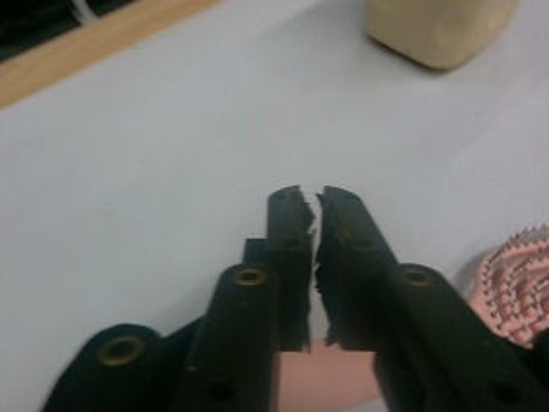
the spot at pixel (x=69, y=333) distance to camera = 17 centimetres.
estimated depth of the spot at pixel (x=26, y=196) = 22 centimetres.
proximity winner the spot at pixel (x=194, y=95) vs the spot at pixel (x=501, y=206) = The spot at pixel (x=501, y=206).
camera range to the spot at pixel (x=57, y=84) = 28 centimetres.
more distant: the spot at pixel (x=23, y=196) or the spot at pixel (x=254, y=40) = The spot at pixel (x=254, y=40).
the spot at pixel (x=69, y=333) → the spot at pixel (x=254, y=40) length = 23 centimetres.
